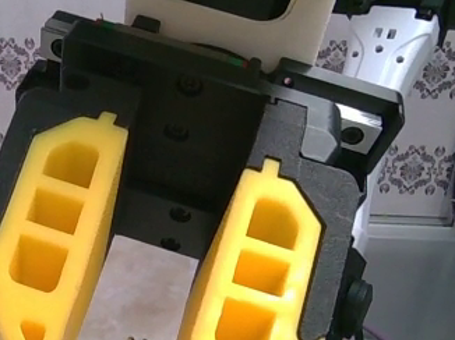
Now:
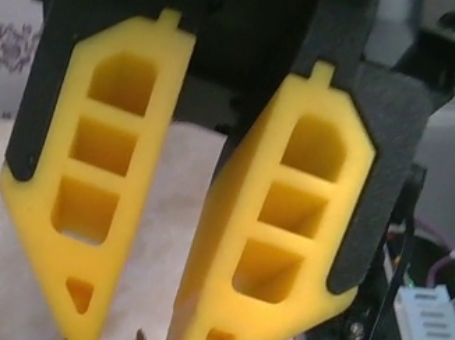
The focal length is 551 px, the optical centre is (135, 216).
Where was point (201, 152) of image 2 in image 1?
[163, 261]
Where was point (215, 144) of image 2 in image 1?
[175, 256]
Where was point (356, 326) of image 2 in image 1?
out of view
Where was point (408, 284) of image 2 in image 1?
out of view
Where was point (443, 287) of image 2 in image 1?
out of view
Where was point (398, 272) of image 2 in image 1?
out of view
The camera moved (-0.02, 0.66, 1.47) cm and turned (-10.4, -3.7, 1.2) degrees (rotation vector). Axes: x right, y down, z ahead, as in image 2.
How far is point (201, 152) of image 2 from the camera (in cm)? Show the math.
Same point in image 1: (163, 261)
Lens distortion: small
Without the rotation = (163, 261) rotated by (10.4, 3.7, -1.2) degrees = (199, 160)
Disparity in y = 160 - 152 = 8 px, too small to triangulate
Estimated depth ≈ 65.7 cm
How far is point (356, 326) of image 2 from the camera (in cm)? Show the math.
Same point in image 1: out of view, so can't triangulate
Estimated depth ≈ 42.1 cm
